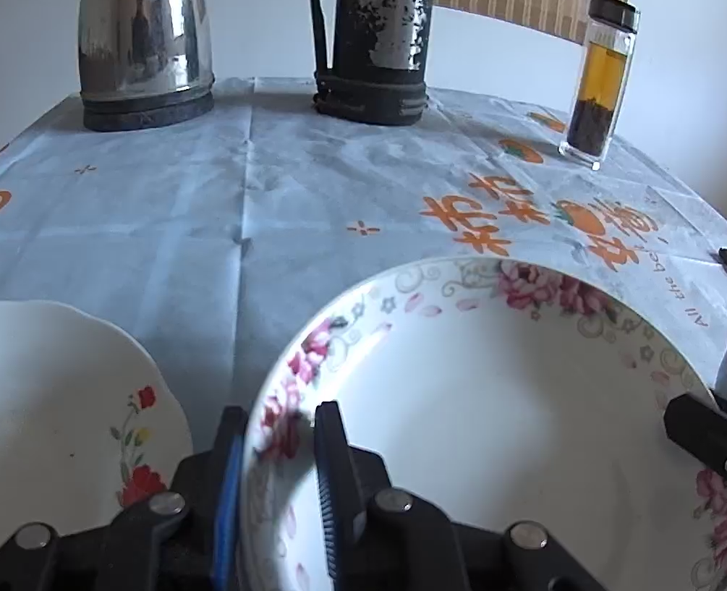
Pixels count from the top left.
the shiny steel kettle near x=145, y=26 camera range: 35 cm
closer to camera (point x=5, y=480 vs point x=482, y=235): Point x=5, y=480
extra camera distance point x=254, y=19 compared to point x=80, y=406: 128 cm
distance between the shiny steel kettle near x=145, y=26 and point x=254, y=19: 133 cm
